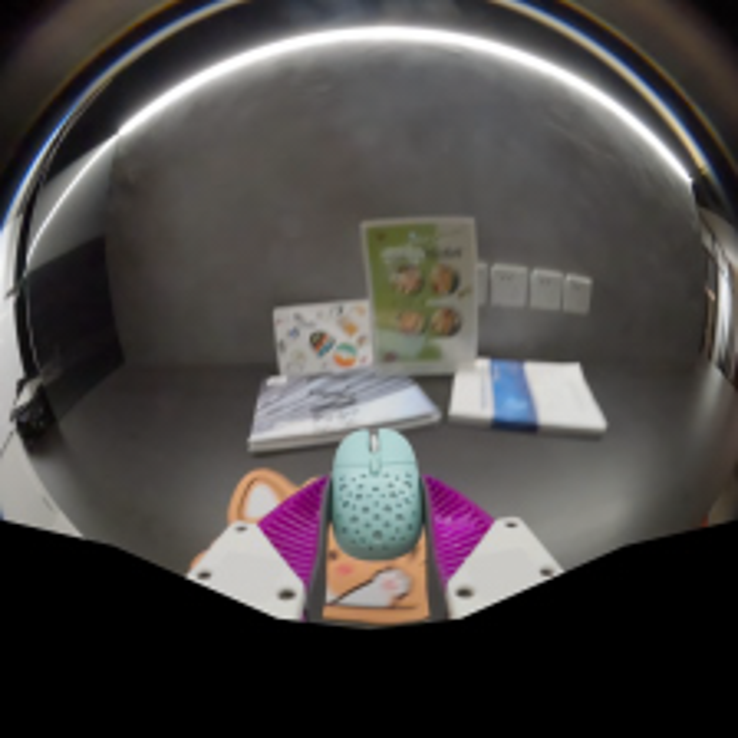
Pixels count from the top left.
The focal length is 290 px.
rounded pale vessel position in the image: Not in frame.
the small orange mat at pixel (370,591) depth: 210 millimetres.
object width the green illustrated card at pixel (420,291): 206 millimetres.
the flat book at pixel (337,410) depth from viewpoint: 487 millimetres.
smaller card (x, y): (321,331)
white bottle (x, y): Not found.
